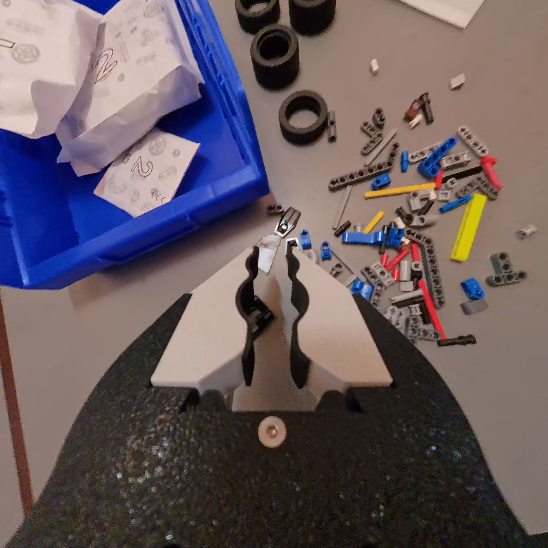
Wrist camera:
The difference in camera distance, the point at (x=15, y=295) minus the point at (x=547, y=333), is 0.067 m.
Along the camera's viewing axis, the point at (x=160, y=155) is 0.214 m out.
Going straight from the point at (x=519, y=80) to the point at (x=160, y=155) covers 0.315 m.
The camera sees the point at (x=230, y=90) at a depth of 0.132 m.
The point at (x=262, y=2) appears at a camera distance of 0.231 m.
